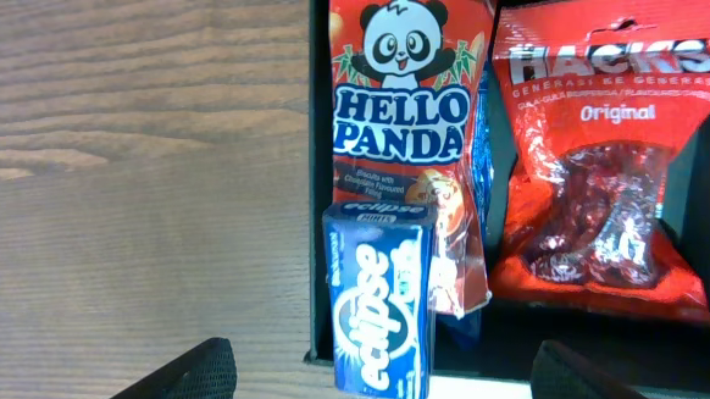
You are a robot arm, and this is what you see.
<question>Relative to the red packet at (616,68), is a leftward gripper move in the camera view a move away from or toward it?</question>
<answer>away from</answer>
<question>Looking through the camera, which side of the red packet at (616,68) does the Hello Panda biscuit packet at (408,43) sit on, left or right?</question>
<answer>left</answer>
